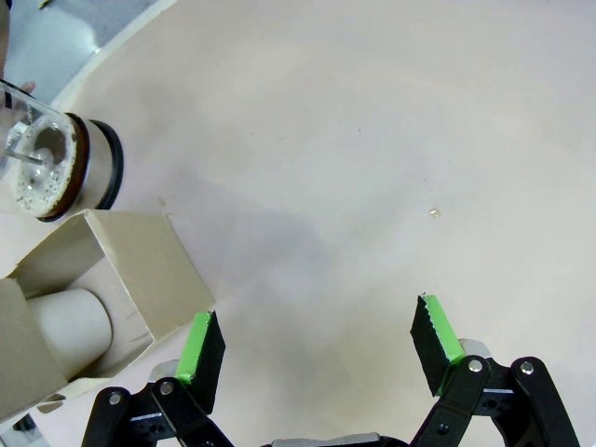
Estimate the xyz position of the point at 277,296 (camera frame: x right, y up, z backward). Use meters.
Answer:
(-0.015, -0.049, -0.239)

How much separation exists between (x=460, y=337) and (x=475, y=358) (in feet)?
0.489

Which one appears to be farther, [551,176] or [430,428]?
[551,176]

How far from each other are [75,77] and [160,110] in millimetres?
136

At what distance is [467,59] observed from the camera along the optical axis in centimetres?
22.7

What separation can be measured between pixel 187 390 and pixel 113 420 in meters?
0.025

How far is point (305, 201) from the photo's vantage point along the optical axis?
0.240m

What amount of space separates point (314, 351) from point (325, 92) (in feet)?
0.632

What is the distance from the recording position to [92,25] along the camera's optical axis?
0.284 m

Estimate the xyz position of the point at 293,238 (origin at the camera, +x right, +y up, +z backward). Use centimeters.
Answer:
(-0.3, -0.7, -24.0)

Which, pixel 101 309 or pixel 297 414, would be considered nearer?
pixel 297 414

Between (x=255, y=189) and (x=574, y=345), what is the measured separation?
296 millimetres

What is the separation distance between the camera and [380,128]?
0.772 feet

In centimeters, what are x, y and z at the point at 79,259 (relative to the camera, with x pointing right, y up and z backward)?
(-17.5, -2.5, -23.1)

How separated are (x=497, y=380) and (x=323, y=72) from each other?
23.5 cm

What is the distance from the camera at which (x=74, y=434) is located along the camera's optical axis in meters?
0.262

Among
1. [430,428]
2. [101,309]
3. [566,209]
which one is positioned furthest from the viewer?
[101,309]

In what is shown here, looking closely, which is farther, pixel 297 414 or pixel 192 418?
pixel 297 414

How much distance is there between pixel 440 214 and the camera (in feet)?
0.742

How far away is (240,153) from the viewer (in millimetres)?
249

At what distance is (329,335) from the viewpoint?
23.3 cm

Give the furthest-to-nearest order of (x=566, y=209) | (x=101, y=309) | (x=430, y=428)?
(x=101, y=309) > (x=566, y=209) > (x=430, y=428)

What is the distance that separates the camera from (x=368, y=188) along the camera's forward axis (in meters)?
0.234
